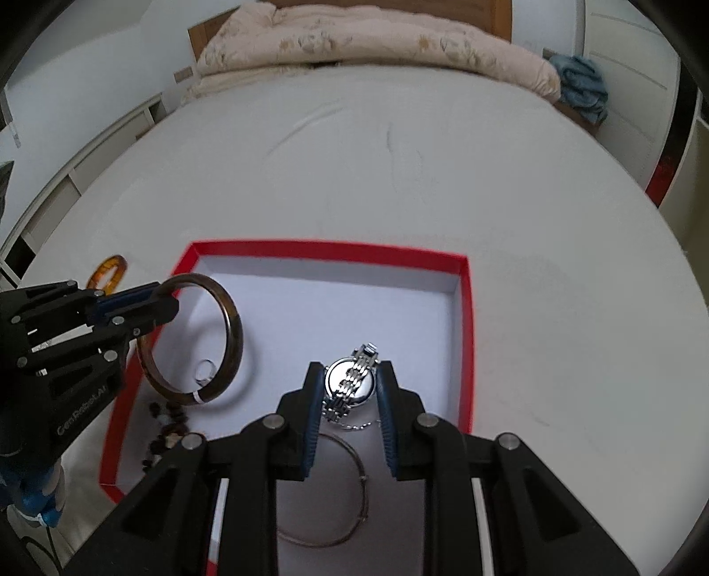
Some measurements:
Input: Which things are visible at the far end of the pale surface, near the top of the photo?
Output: A floral-patterned quilt, a wooden headboard and a crumpled blue cloth are visible there.
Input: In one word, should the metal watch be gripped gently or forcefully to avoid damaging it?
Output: Gently
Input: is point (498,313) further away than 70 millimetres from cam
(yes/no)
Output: yes
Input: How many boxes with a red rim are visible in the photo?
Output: There is one box with a red rim.
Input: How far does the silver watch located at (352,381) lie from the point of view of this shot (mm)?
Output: 120 millimetres
